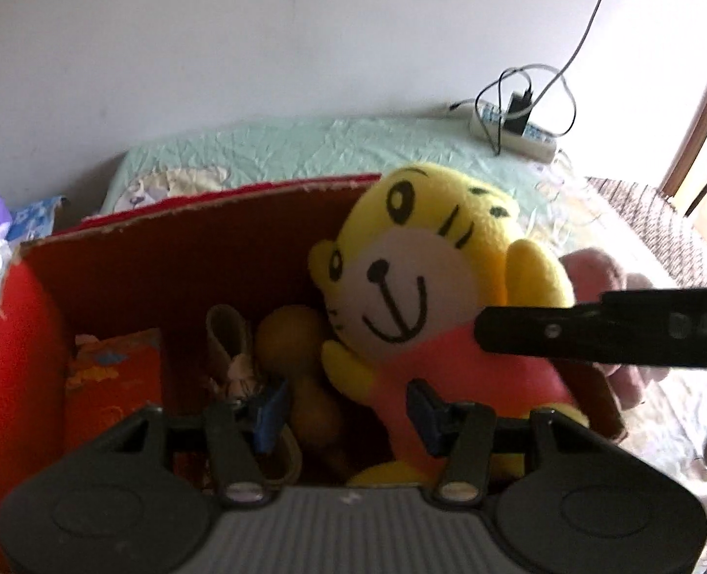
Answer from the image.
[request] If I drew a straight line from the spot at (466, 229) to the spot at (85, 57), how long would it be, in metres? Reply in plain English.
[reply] I get 0.581m.
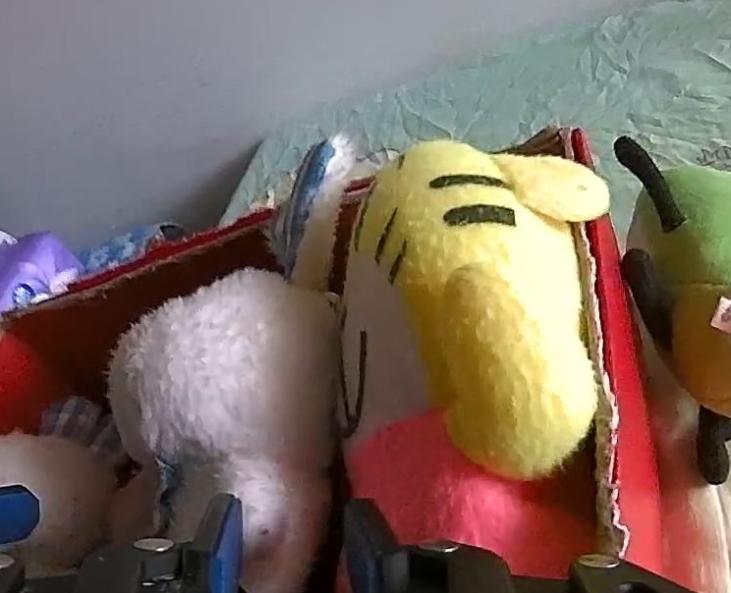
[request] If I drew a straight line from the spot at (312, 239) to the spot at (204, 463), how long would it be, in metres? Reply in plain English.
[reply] I get 0.071m.
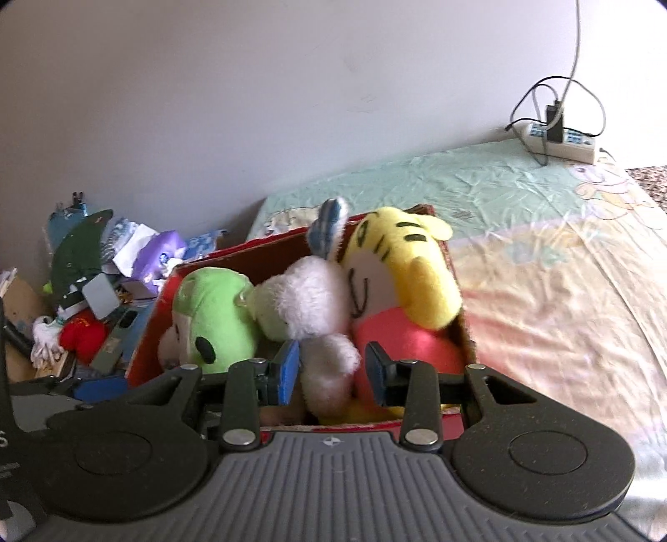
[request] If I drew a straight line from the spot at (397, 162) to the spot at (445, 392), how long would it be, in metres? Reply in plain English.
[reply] I get 0.581m.
